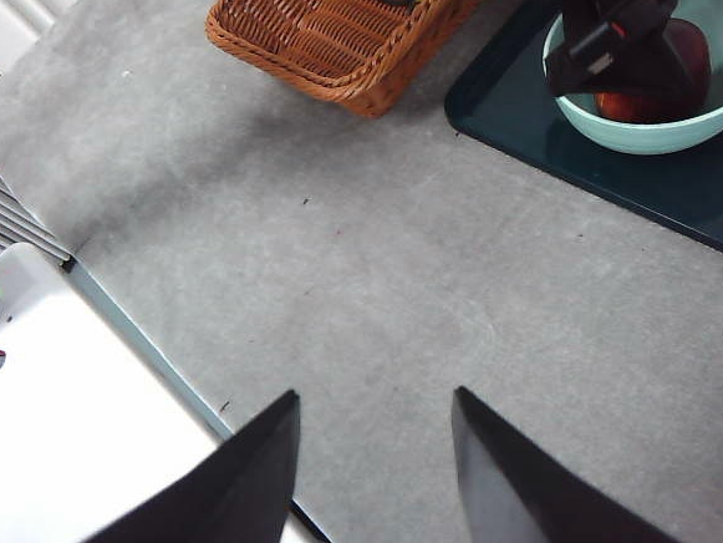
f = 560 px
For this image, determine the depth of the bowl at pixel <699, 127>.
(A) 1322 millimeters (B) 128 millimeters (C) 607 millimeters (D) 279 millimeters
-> D
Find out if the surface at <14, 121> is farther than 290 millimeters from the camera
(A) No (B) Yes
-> B
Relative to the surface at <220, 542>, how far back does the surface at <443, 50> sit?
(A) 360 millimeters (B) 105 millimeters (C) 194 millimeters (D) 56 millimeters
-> A
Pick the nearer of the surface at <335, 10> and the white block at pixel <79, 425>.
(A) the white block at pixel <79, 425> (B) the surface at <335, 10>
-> A
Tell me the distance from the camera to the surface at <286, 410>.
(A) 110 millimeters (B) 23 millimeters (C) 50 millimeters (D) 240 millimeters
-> A
